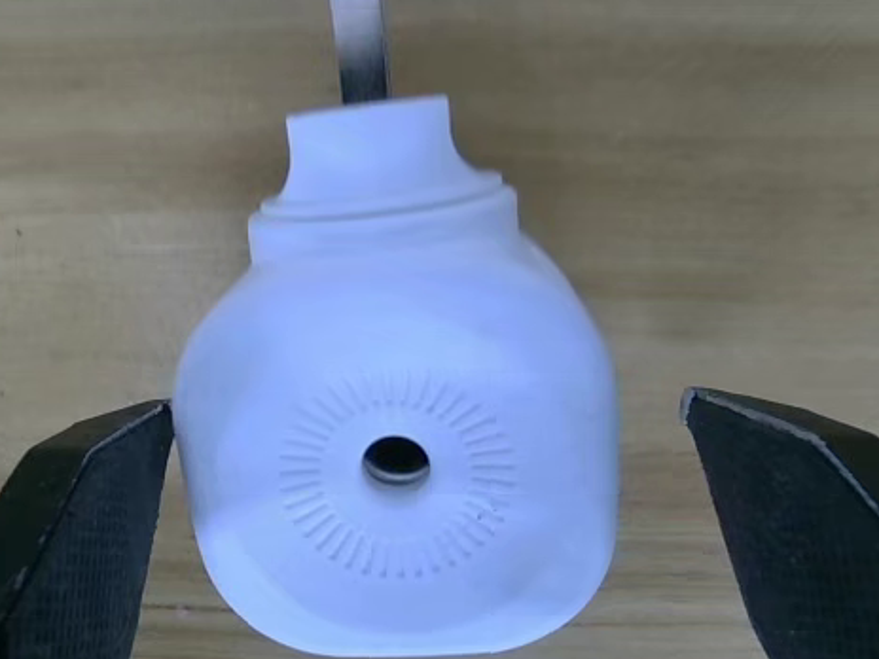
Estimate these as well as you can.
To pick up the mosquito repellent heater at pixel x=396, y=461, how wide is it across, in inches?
About 1.9 in across.
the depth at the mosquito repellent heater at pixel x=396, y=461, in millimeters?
Estimated at 96 mm.
